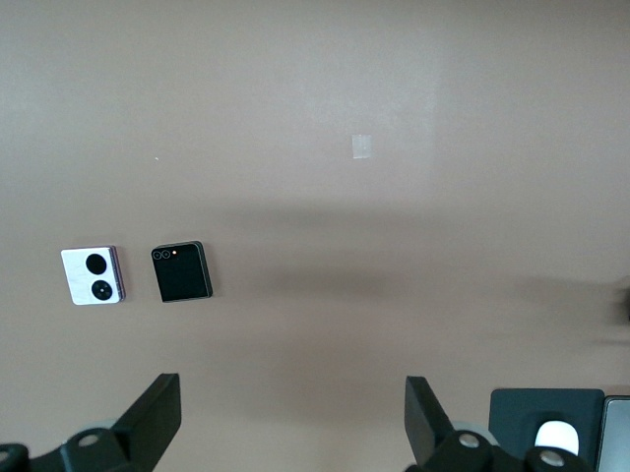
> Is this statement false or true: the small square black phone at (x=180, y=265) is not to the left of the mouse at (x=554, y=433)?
false
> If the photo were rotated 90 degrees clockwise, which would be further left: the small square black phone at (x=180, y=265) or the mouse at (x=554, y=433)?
the mouse
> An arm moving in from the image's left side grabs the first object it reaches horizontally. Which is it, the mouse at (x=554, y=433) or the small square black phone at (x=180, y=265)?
the small square black phone
